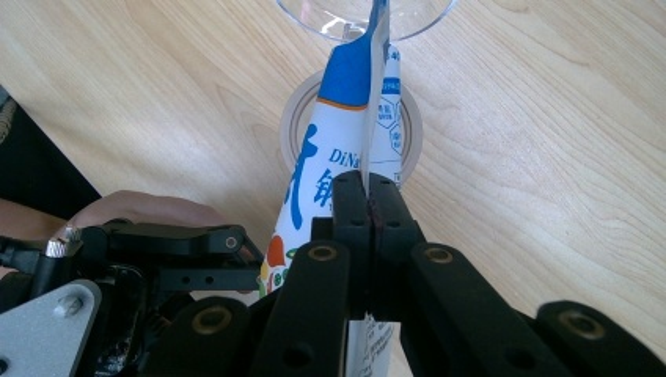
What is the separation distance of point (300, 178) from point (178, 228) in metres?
0.07

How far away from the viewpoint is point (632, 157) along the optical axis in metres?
0.27

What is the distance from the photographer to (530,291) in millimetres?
267

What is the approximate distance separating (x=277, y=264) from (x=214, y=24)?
23.9 cm

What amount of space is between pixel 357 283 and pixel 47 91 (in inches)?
13.96

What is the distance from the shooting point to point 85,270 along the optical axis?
0.455 ft

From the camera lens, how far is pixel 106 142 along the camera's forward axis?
0.969ft

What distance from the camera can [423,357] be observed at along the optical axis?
0.07 meters

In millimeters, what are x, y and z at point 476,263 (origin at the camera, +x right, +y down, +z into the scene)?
(115, 60, 271)

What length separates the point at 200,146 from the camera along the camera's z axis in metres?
0.29

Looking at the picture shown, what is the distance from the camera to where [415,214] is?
0.903ft

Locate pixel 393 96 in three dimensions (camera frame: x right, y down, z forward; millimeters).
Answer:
(23, -35, 131)

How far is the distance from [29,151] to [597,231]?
19.33 inches

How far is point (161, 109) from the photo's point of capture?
29.3 centimetres

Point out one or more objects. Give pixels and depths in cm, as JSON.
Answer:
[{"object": "salt pouch", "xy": [346, 124], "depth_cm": 13.0}]

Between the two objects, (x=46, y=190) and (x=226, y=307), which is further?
(x=46, y=190)

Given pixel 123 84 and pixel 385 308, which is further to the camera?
pixel 123 84

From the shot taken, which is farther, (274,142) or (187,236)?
(274,142)
